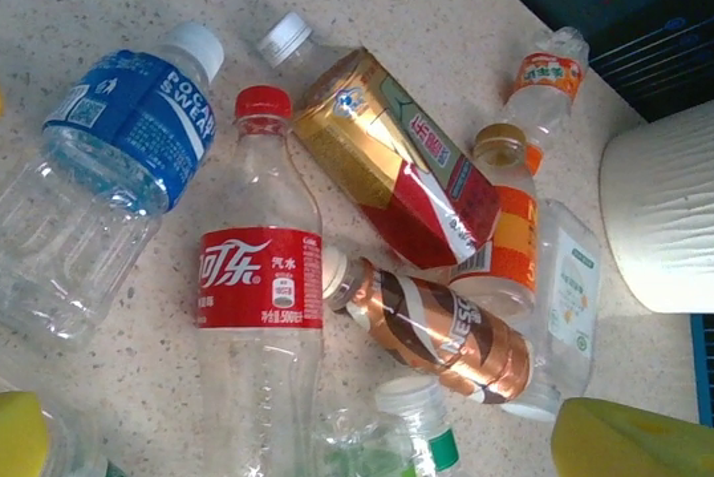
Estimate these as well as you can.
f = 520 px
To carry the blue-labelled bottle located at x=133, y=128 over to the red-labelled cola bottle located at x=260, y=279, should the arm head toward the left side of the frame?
no
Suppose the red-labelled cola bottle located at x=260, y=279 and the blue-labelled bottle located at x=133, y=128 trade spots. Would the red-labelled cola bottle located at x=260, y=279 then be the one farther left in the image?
yes
